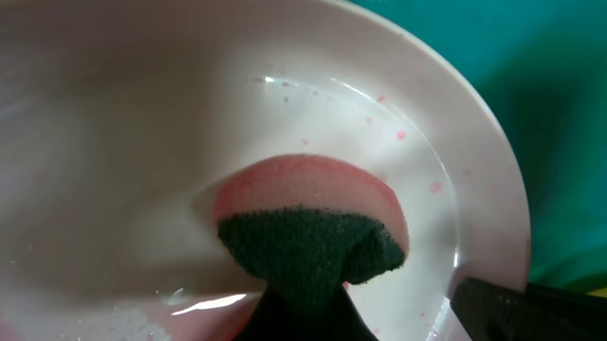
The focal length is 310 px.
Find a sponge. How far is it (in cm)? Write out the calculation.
Position in the image: (285, 203)
Opposite edges: (242, 267), (381, 181)
Apparent size = sqrt((381 - 242)^2 + (267 - 181)^2) = 163 px
Real size: about 5.1 cm
Distance from the camera = focal length * real size / apparent size = 310 * 5.1 / 163 = 9.7 cm
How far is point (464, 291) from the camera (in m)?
0.117
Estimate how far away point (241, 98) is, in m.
0.083
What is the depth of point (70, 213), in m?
0.080
